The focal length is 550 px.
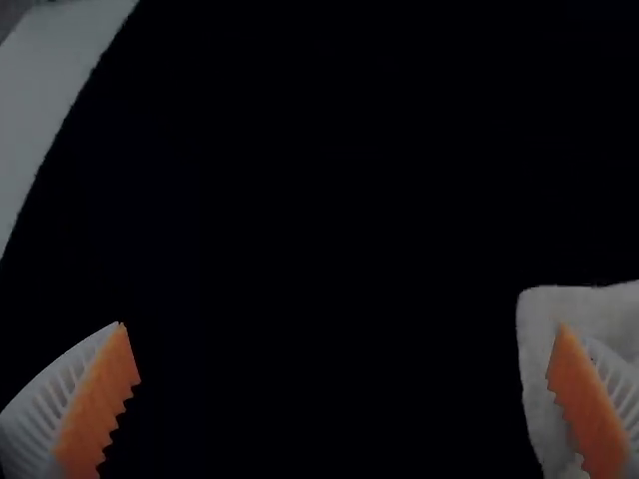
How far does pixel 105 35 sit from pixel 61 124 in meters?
0.137

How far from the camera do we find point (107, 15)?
1.568 ft

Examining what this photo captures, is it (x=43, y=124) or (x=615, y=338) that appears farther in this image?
(x=43, y=124)

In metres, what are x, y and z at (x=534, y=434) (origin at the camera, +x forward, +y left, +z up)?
(0.231, -0.087, -0.087)

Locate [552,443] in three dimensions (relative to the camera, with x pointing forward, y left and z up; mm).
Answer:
(228, -96, -91)

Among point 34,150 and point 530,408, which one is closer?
point 530,408

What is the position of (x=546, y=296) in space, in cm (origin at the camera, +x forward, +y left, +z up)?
(27.1, -10.4, -2.5)

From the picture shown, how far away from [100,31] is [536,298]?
0.465 metres

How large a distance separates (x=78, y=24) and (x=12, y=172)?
0.740 feet

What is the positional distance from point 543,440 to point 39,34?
1.982ft

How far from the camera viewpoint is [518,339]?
0.260 m

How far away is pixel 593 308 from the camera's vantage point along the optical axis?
26.7cm

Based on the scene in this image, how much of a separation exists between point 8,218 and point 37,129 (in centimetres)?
9.5

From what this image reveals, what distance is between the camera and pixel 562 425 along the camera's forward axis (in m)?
0.232

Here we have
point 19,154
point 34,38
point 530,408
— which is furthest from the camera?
point 34,38

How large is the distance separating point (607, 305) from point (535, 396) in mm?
69

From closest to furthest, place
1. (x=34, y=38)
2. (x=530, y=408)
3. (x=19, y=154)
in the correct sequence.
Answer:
(x=530, y=408), (x=19, y=154), (x=34, y=38)

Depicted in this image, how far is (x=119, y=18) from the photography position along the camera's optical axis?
47.0cm

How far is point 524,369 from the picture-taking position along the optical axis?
0.251 m

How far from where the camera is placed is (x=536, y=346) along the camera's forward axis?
10.11 inches

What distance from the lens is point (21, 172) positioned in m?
0.347

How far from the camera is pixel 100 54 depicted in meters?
0.432
